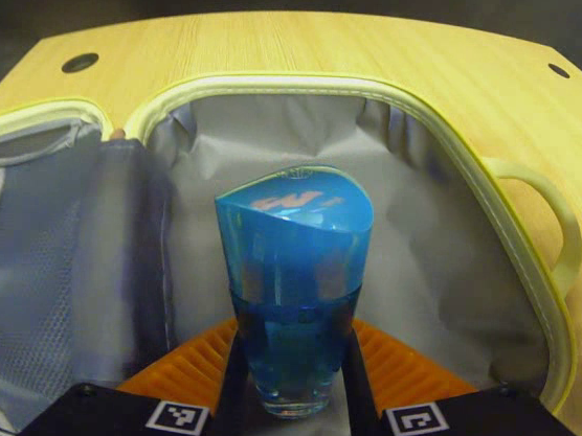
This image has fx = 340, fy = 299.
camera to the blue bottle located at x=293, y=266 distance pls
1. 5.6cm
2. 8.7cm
2
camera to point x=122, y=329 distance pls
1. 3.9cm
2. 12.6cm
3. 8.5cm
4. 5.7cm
2
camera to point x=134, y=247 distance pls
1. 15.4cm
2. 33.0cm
1
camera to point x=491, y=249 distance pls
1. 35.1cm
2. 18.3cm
2
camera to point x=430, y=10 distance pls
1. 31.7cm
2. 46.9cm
2
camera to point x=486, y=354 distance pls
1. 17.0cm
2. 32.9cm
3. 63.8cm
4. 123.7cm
1
